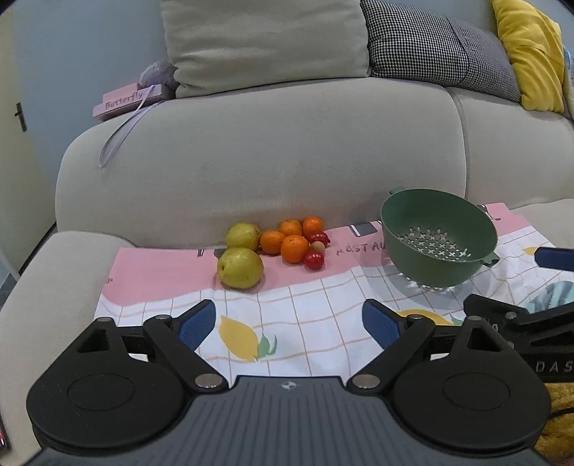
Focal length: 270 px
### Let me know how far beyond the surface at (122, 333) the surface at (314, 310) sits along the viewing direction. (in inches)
11.5 inches

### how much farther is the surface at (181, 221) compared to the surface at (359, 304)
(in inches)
5.4 inches

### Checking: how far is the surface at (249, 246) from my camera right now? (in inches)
18.4 inches

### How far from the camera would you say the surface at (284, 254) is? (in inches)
17.4 inches

